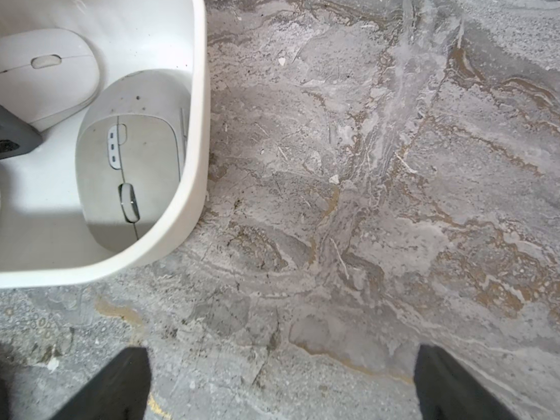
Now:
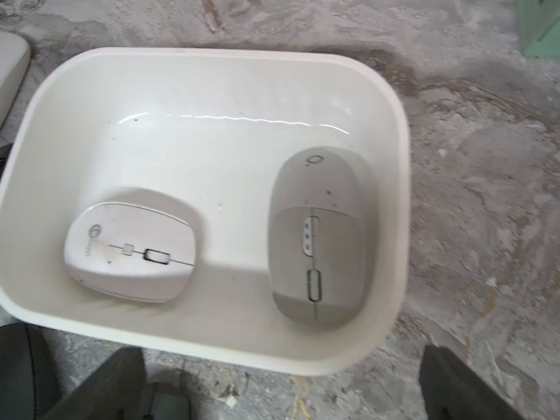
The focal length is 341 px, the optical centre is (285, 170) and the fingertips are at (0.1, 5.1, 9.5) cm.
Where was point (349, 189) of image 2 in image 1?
[163, 93]
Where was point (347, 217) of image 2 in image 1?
[157, 120]
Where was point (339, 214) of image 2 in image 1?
[148, 117]
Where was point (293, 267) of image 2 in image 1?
[103, 186]
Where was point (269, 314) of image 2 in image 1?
[88, 252]
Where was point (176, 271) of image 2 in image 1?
out of view
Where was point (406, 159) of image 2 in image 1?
[202, 39]
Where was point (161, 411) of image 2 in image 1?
out of view
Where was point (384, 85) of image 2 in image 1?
out of view
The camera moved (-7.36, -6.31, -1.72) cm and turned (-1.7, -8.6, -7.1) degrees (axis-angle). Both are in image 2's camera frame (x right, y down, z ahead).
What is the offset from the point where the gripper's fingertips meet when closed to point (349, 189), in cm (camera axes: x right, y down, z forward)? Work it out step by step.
In image 1: (163, 93)
Lens distortion: small
With the camera's turn undone = (163, 93) rotated by (1.7, 8.6, 7.1) degrees = (228, 75)
Disparity in x = 228 − 349 = -121 px
Pixels from centre = 228 − 285 = -57 px
Depth = (focal length × move right − pixels from centre × move ahead) / disparity = (341 × (-7.36) − (-57) × (-1.72)) / (-121) = (-2509.76 − 98.04) / (-121) = -2607.8 / (-121) = 21.6 cm
Right of the camera = (x − centre x) × depth / focal length = (349 − 285) × 21.6 / 341 = 4.1 cm
Down from the camera = (y − centre y) × depth / focal length = (189 − 170) × 21.6 / 341 = 1.2 cm
From the fingertips = (right, down, depth) − fingertips = (4.1, 1.2, 21.6) − (0.1, 5.1, 9.5) = (4.0, -3.9, 12.1) cm
Would the fingertips close on that exact spot? no
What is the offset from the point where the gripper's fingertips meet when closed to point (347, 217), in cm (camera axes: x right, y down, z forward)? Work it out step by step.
In image 1: (157, 120)
Lens distortion: small
With the camera's turn undone = (157, 120) rotated by (1.7, 8.6, 7.1) degrees = (219, 100)
Disparity in x = 219 − 347 = -128 px
Pixels from centre = 219 − 285 = -66 px
Depth = (focal length × move right − pixels from centre × move ahead) / disparity = (341 × (-7.36) − (-66) × (-1.72)) / (-128) = (-2509.76 − 113.52) / (-128) = -2623.28 / (-128) = 20.5 cm
Right of the camera = (x − centre x) × depth / focal length = (347 − 285) × 20.5 / 341 = 3.7 cm
Down from the camera = (y − centre y) × depth / focal length = (217 − 170) × 20.5 / 341 = 2.8 cm
From the fingertips = (right, down, depth) − fingertips = (3.7, 2.8, 20.5) − (0.1, 5.1, 9.5) = (3.6, -2.3, 11.0) cm
Would the fingertips close on that exact spot? no
